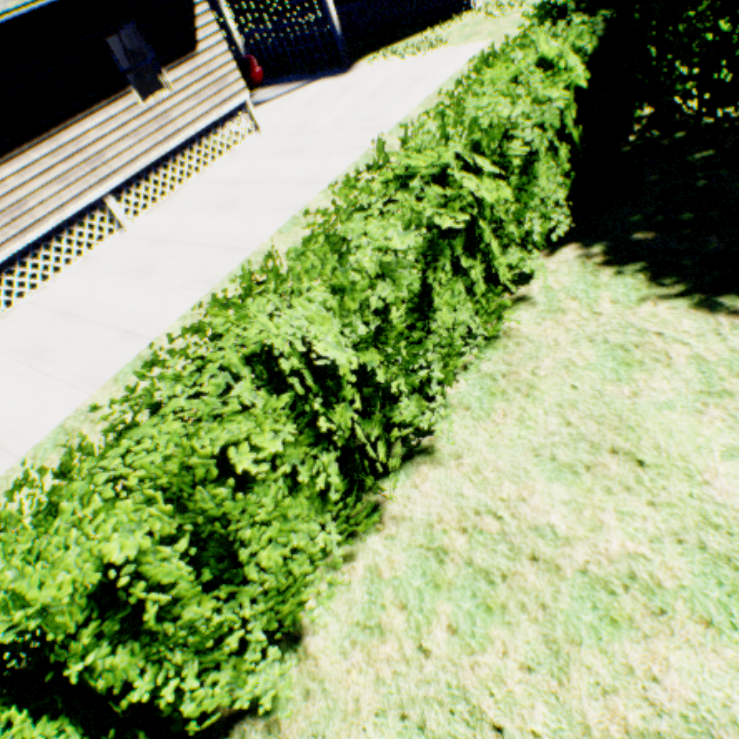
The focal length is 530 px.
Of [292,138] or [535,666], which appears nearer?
[535,666]

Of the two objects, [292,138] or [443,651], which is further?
[292,138]

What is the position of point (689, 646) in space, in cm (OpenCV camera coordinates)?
(216, 186, 350)

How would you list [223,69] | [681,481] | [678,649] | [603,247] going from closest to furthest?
[678,649] → [681,481] → [603,247] → [223,69]

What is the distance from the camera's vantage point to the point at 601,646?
12.1 feet

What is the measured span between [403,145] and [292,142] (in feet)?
30.1

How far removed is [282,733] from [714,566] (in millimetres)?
3411

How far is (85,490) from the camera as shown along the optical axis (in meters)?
3.46

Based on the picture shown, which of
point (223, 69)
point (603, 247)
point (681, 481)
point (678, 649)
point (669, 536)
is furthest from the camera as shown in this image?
point (223, 69)

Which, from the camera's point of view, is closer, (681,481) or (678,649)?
(678,649)

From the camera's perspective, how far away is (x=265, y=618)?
376 cm

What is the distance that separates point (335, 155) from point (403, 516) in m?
9.72

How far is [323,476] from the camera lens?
411cm

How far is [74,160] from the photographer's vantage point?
39.2ft

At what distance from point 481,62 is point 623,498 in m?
5.55

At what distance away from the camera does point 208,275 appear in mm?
9947

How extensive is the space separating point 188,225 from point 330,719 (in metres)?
10.6

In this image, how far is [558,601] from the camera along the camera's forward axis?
3983 millimetres

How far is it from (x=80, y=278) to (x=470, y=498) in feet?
34.6

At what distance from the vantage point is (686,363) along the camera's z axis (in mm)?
5066

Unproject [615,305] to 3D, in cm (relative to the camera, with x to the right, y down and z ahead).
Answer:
(282, -74, 595)

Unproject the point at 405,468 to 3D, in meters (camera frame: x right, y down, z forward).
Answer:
(0.37, 0.99, 5.35)

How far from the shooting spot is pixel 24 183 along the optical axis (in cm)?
1134
